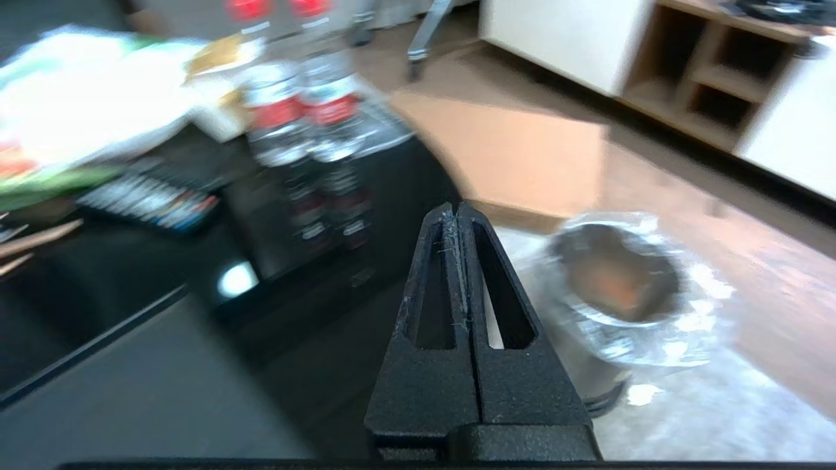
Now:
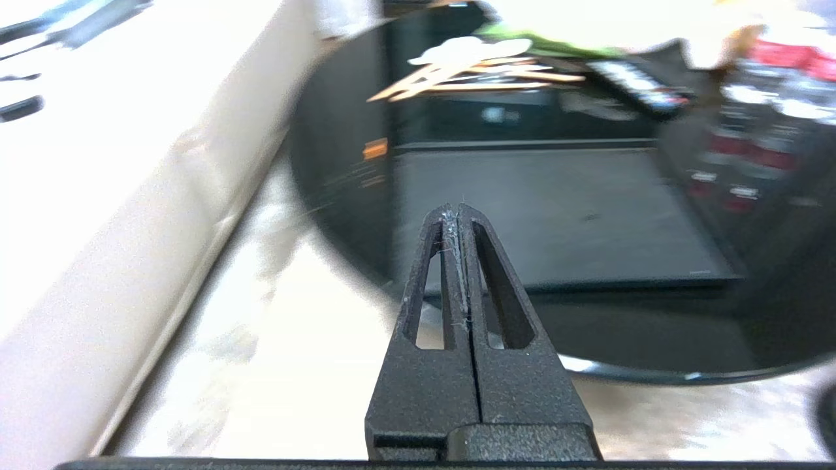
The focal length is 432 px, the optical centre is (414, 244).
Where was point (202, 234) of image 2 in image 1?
hidden
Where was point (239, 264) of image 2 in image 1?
hidden
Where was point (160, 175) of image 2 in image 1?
hidden
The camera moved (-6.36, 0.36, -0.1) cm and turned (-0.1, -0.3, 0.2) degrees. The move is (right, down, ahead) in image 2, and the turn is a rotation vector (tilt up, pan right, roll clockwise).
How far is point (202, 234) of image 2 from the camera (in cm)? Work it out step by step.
In image 1: hidden, so can't triangulate
Depth ≈ 87.5 cm
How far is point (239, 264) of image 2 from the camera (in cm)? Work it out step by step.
In image 1: hidden, so can't triangulate
Depth ≈ 104.5 cm
